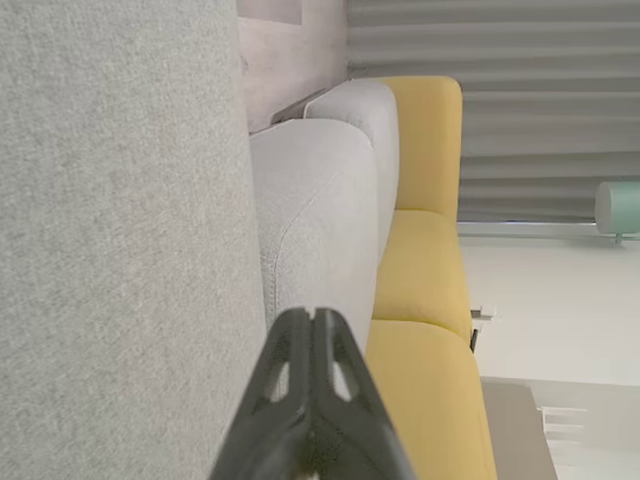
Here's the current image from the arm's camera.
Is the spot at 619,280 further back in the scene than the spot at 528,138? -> No.
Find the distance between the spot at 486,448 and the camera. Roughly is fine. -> 4 ft.
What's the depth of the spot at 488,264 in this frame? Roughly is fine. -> 10 ft.
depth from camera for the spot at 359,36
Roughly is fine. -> 12 ft.
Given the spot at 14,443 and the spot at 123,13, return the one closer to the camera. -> The spot at 14,443.
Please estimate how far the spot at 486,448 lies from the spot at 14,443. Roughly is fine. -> 4 ft.
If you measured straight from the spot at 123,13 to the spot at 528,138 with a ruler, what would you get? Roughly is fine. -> 12 ft.
